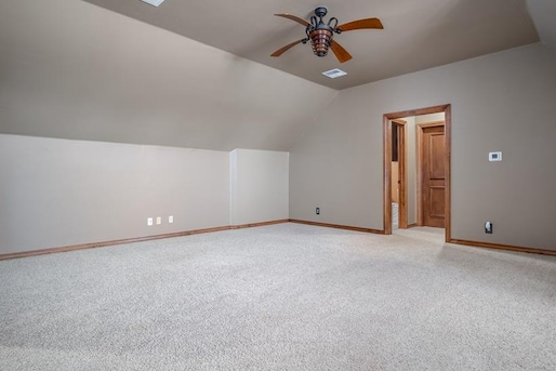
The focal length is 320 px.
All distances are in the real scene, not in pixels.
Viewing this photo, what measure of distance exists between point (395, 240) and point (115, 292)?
3.91m

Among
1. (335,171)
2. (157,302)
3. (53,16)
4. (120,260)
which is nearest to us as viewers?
(157,302)

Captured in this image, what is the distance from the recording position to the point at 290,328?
213 centimetres

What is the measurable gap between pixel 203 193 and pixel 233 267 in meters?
2.58

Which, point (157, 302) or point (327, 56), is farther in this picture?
point (327, 56)

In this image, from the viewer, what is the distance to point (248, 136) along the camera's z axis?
20.3 feet

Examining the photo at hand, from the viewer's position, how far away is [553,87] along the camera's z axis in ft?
12.8

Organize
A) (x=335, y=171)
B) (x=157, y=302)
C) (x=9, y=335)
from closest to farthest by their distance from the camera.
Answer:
(x=9, y=335) < (x=157, y=302) < (x=335, y=171)

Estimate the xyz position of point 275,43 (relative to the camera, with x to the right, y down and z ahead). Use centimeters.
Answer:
(-3, -182, 405)

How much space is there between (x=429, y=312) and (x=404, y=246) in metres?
2.39

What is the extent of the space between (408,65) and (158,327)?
185 inches

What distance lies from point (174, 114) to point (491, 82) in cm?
464

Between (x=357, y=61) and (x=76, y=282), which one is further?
(x=357, y=61)

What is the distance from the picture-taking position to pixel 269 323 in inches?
86.5

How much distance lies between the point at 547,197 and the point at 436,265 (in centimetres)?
185

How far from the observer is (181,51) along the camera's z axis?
402 cm

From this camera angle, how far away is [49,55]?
347cm

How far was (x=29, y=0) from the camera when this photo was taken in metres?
2.92

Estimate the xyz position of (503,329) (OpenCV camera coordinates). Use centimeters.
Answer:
(146, 93, 208)

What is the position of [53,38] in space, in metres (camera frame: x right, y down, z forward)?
(-2.30, -1.52, 3.30)

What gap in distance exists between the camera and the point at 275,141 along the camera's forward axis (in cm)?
666

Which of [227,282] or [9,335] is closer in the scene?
[9,335]

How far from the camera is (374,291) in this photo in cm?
279
